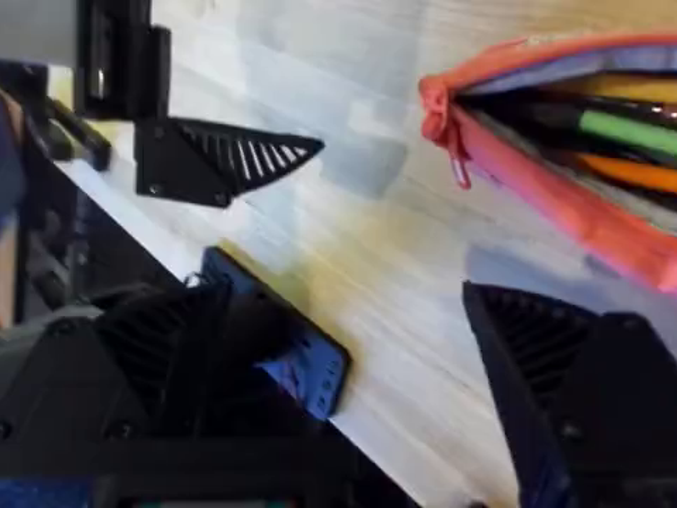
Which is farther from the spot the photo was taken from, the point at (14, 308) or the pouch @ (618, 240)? The point at (14, 308), I'd say.
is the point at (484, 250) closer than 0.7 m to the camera yep
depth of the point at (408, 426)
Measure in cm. 39.1 cm, roughly.
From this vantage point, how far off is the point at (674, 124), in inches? I'd estimate 8.9 in.
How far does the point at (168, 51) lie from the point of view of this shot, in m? 0.289 m or so.
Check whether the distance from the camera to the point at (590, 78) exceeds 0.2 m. yep
